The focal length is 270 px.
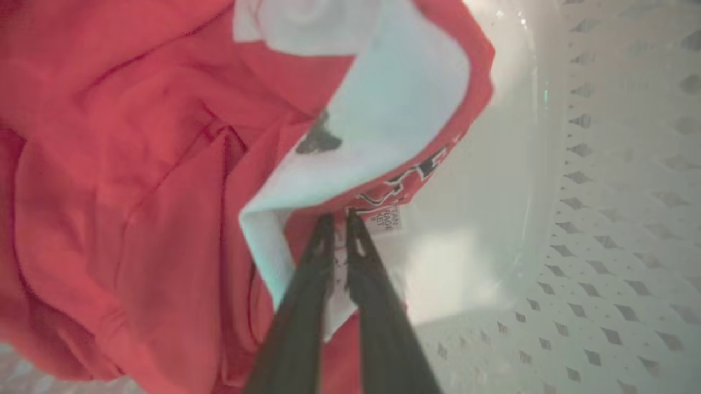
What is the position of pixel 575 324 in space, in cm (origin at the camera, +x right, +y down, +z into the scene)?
(9.4, 5.6, 10.7)

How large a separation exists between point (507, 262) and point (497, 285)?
0.56 inches

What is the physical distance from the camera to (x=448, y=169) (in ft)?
0.46

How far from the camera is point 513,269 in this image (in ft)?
0.45

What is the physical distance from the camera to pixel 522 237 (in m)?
0.13

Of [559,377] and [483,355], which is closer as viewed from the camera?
[559,377]

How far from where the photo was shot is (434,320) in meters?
0.16

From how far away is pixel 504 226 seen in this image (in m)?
0.14

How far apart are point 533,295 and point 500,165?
2.54 inches

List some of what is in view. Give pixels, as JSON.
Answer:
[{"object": "clothes", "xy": [137, 164]}, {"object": "cream basket", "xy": [618, 219]}]

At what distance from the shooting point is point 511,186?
133 millimetres

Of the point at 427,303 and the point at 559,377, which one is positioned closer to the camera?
the point at 559,377

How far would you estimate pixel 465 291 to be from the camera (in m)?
0.15

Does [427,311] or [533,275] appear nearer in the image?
[533,275]

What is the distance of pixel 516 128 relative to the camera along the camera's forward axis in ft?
0.42

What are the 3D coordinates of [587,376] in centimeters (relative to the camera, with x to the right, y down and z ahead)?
(9.3, 7.4, 9.9)

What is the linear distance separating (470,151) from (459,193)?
22 mm

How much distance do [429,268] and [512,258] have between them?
0.04 meters
